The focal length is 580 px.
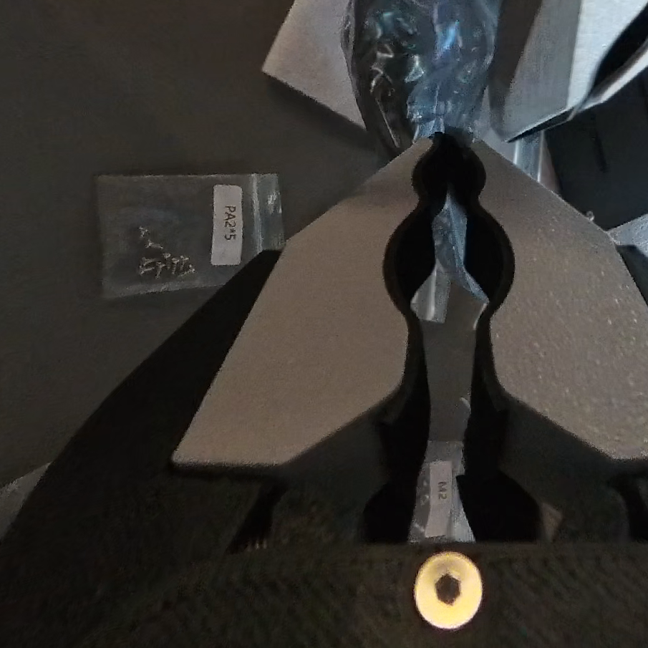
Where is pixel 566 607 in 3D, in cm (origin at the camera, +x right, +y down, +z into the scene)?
(2.1, 2.3, 5.2)

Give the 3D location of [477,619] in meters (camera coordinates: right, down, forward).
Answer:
(0.014, 0.024, 0.054)

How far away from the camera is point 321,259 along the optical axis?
0.096 metres

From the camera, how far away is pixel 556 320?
0.078 metres

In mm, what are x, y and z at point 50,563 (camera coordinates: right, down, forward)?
(-24, 21, 70)

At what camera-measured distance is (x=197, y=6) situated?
0.709 ft

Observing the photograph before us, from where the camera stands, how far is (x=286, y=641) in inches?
2.21

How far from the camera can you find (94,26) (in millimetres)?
206

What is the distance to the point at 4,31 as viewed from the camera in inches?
7.80

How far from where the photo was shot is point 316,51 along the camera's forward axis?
231 millimetres

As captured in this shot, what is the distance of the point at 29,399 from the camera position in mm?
212

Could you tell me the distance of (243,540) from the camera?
68 mm
